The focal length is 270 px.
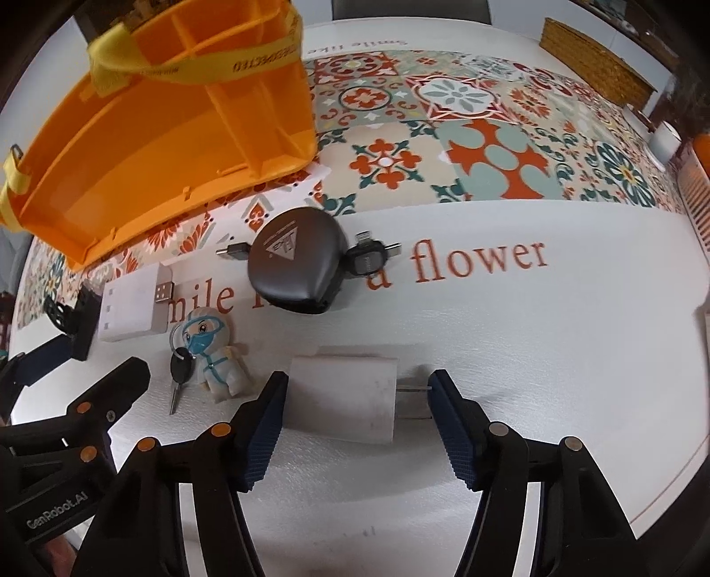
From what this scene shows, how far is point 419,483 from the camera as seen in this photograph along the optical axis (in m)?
0.11

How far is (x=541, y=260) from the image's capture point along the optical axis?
0.464 ft

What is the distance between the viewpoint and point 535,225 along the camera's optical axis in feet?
0.49

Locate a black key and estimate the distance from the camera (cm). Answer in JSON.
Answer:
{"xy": [180, 365], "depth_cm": 13.6}

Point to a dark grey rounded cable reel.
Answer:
[295,262]

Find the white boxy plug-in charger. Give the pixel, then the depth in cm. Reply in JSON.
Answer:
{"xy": [342, 402], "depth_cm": 9.9}

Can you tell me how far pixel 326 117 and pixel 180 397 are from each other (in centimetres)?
24.3

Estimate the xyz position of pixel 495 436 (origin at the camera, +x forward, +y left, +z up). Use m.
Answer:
(0.065, -0.039, -0.037)

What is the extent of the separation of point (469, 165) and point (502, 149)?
1.70 inches

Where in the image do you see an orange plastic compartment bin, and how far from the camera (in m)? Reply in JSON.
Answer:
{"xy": [169, 133], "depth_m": 0.112}

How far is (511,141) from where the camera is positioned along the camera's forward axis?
0.570 ft

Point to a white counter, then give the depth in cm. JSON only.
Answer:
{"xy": [510, 355], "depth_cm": 12.8}

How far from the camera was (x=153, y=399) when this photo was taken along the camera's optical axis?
0.14m

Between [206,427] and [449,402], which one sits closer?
[449,402]

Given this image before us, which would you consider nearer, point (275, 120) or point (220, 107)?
point (220, 107)

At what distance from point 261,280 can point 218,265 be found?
57mm

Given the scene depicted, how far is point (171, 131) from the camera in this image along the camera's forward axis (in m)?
0.11

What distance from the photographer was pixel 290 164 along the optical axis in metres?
0.16

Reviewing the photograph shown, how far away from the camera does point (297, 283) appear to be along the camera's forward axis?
0.12 metres

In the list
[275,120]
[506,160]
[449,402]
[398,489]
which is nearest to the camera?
[449,402]

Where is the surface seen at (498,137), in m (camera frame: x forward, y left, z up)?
(0.175, -0.117, 0.141)

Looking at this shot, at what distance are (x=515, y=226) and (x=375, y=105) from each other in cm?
16.2
